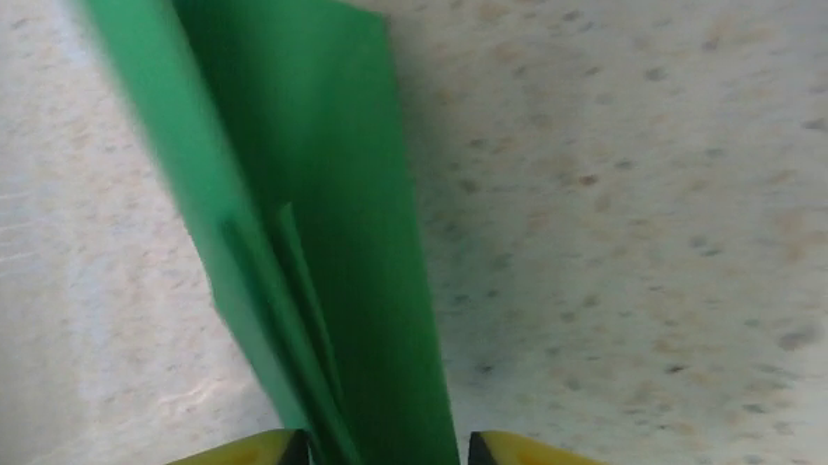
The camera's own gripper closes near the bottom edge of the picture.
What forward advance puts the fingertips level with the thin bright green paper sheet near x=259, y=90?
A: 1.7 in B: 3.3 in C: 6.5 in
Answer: B
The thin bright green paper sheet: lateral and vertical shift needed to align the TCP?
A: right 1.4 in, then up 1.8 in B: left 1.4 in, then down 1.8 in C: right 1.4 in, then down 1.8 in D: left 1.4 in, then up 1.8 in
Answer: D
